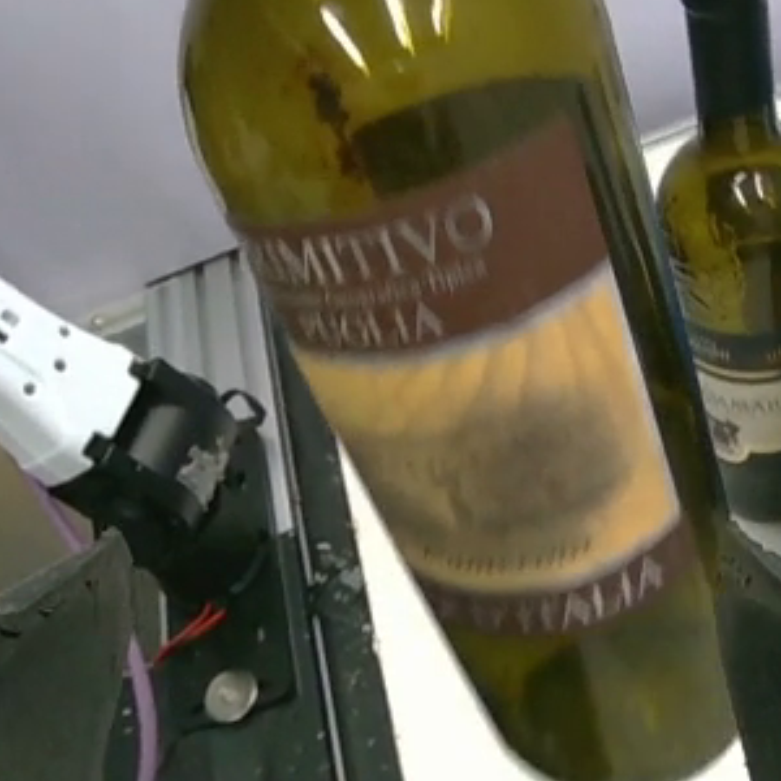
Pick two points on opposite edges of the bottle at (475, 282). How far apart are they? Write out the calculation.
True size ≈ 7.0 cm
Edge pixels: (286, 330), (659, 237)
Size in pixels = √((659 - 286)² + (330 - 237)²) = 384 px
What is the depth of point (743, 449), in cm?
47.8
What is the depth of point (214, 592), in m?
0.583
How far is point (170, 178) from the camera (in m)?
0.739
